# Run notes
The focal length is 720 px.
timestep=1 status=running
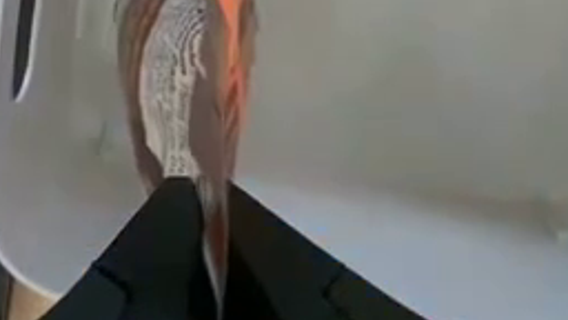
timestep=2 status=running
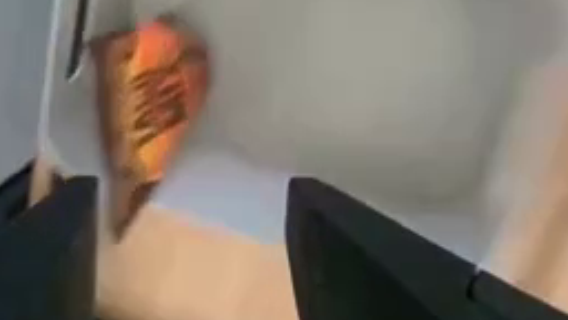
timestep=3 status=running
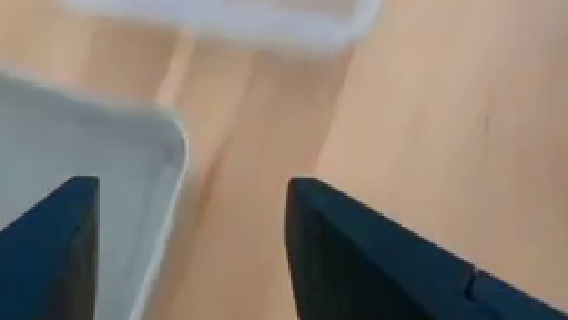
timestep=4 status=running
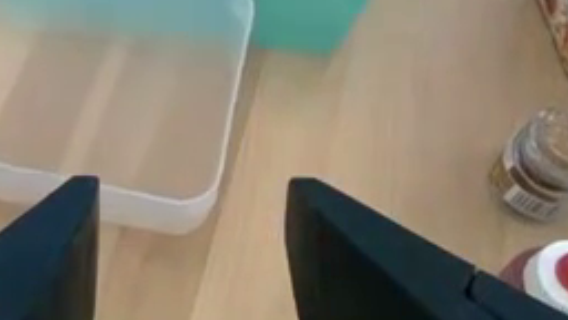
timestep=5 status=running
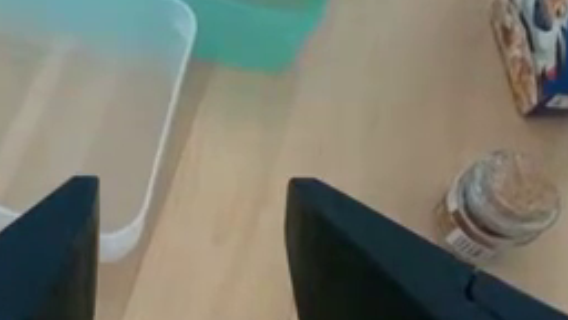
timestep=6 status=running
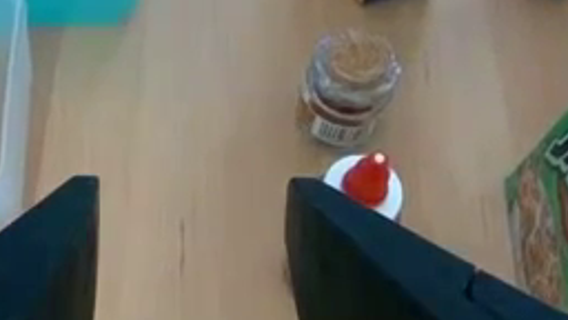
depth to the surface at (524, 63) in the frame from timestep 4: 448 mm
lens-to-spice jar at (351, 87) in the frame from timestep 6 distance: 331 mm
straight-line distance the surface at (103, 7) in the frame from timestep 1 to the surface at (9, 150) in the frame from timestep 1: 66 mm
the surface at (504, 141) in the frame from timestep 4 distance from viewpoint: 425 mm
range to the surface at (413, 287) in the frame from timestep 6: 76 mm
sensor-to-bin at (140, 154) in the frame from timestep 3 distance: 387 mm
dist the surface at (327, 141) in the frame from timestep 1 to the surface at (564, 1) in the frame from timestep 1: 81 mm
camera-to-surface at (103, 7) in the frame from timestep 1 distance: 212 mm
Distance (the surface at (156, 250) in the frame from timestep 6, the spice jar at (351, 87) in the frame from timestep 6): 117 mm
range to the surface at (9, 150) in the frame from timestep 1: 165 mm
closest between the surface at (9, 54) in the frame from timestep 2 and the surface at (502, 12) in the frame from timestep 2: The surface at (502, 12) in the frame from timestep 2
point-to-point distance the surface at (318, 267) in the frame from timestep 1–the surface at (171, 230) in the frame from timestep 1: 18 mm
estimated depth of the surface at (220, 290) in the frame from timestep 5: 358 mm
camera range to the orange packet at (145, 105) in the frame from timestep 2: 302 mm
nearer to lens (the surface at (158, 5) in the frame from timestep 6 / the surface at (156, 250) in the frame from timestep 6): The surface at (156, 250) in the frame from timestep 6
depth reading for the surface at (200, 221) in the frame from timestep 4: 368 mm
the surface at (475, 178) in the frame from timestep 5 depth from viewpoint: 348 mm
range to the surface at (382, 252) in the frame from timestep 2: 85 mm
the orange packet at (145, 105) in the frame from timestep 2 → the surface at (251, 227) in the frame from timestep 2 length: 69 mm
